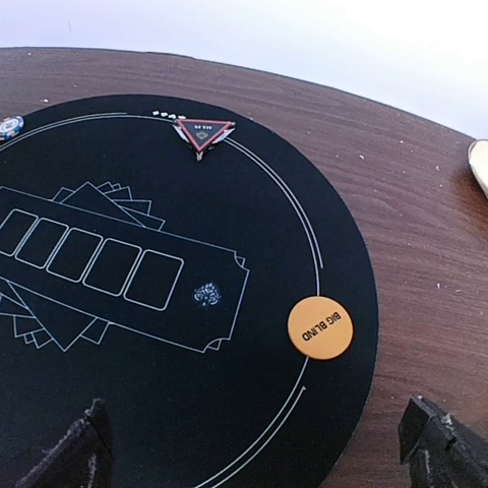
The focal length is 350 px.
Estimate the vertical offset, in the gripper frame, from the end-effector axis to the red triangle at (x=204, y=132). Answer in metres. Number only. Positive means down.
-0.052

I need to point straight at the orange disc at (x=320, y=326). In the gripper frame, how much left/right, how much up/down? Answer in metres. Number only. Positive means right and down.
+0.046, +0.066

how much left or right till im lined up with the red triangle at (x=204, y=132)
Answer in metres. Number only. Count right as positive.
-0.054

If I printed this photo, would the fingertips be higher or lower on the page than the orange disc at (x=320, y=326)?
lower

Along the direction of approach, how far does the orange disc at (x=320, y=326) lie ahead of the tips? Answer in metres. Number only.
0.133

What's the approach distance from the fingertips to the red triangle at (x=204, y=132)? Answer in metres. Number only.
0.298

